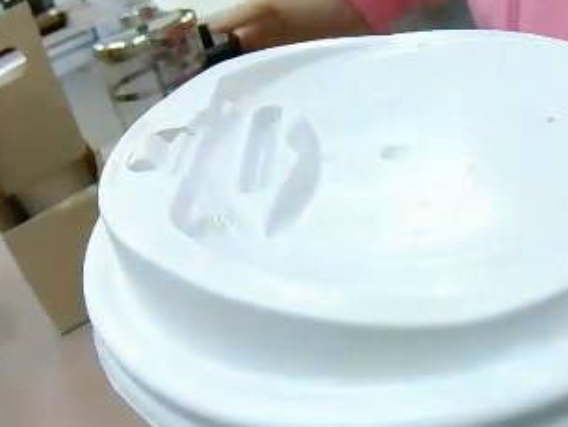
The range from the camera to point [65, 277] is 47.9 centimetres.
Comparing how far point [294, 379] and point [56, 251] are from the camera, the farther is point [56, 251].
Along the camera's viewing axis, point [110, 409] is 39.9 centimetres out.
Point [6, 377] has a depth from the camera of 46.4 centimetres.
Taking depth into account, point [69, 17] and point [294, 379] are 211.0 centimetres apart.
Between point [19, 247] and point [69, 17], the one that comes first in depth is point [19, 247].
